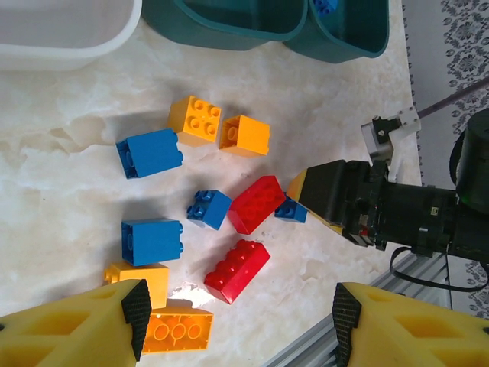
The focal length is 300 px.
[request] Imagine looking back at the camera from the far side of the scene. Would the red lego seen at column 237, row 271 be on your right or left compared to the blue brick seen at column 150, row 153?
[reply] left
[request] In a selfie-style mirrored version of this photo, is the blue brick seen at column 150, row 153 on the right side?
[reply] yes
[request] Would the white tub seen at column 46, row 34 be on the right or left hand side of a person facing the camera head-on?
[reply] right
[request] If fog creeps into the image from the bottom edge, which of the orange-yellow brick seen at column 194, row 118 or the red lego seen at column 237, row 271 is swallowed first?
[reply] the red lego
